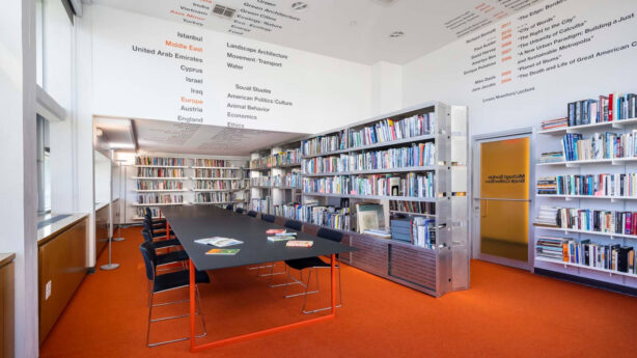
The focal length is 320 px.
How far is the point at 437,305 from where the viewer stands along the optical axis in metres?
3.54

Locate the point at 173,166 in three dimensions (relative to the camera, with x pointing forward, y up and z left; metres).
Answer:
(10.43, 0.41, 4.77)

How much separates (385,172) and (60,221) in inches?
171

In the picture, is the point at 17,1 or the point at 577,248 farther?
the point at 577,248

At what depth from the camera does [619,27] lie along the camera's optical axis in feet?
13.1

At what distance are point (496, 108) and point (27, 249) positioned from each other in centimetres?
616

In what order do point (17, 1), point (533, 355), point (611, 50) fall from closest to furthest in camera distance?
point (17, 1)
point (533, 355)
point (611, 50)

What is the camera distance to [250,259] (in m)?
2.56

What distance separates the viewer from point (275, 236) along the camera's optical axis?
3.59m

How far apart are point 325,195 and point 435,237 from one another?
8.55 ft

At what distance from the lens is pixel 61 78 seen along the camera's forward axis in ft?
14.5

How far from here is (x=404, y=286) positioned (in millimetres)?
4191

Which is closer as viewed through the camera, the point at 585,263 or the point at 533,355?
the point at 533,355

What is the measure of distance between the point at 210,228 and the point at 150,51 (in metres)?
3.00

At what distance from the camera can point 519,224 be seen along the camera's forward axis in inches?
202

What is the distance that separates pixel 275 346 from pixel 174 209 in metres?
5.77

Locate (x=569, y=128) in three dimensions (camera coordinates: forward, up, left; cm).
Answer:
(415, 67, -329)

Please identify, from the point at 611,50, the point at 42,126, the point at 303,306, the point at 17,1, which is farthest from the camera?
the point at 42,126

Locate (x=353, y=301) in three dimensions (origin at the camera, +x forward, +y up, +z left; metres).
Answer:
(3.65, -1.41, -0.40)

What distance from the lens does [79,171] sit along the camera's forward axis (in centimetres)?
469

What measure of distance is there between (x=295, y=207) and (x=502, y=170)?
13.2 feet

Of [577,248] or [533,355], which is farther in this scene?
[577,248]

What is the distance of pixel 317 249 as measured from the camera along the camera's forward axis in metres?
2.99
